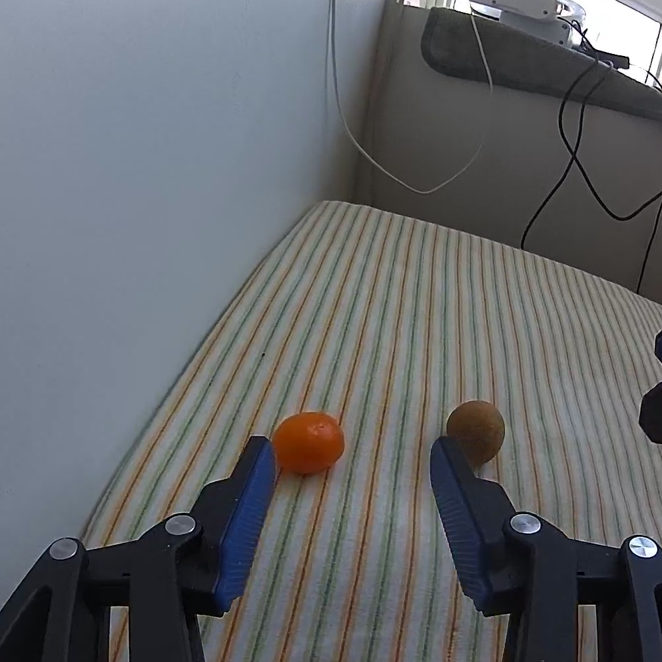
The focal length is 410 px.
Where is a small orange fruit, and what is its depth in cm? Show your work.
Pixel: (308, 441)
Edges: (301, 412), (316, 474)
Size in pixels = sqrt((316 - 301)**2 + (474 - 412)**2) = 64 px
True size ~ 2.4 cm
Distance = focal length * true size / size in pixels = 410 * 2.4 / 64 = 15.4 cm
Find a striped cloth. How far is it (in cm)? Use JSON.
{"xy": [428, 351], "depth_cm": 21.3}
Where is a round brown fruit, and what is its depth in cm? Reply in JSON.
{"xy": [476, 431], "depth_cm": 15.9}
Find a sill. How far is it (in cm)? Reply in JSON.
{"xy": [561, 65], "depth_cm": 34.0}
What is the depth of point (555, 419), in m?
0.19
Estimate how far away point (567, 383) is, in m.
0.21
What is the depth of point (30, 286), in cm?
7.9
